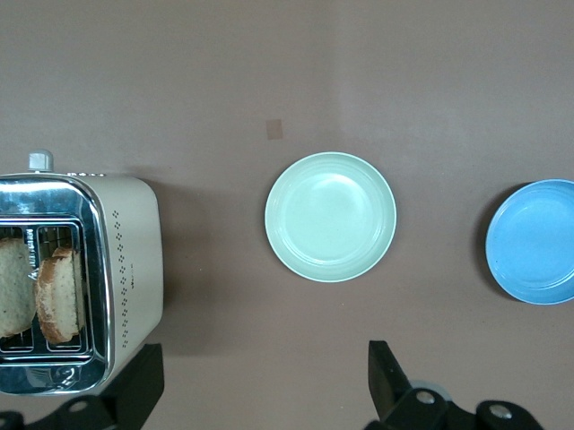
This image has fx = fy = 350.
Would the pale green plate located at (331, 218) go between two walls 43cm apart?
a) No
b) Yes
b

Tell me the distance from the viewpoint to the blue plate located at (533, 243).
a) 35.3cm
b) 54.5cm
b

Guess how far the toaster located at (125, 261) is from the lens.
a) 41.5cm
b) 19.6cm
a

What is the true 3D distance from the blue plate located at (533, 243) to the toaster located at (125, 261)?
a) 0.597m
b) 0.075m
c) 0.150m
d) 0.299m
a

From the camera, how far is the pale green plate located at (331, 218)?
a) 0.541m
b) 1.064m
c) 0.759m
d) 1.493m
a

